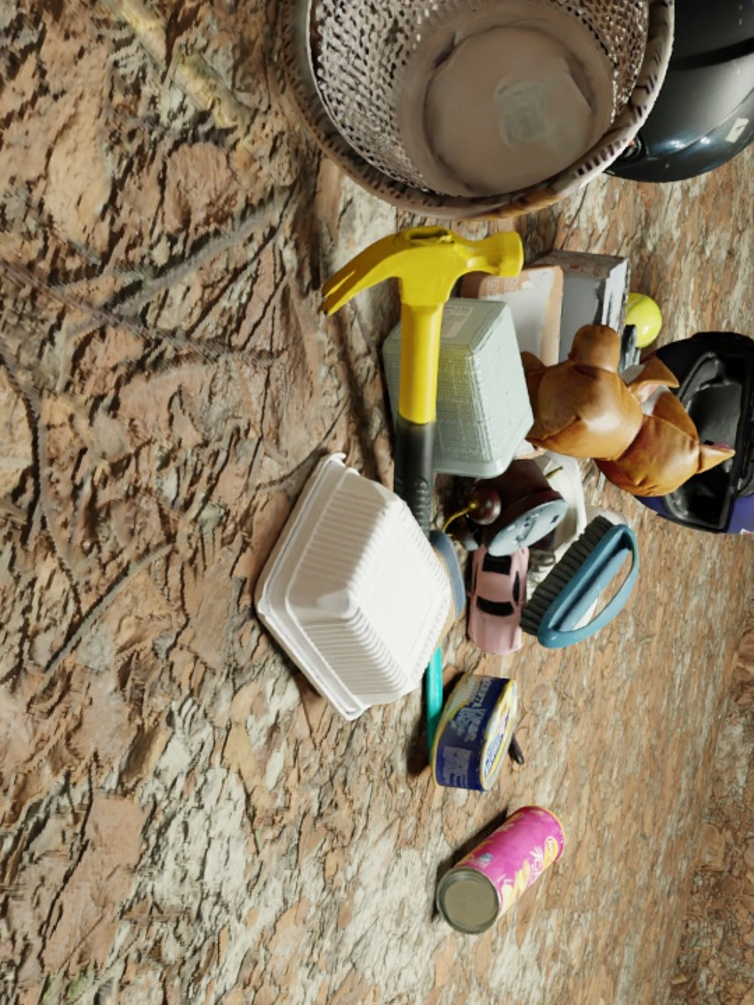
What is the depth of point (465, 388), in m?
0.94
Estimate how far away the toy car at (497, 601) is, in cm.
120.5
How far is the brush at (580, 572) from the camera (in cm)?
120.1
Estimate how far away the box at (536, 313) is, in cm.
118.2
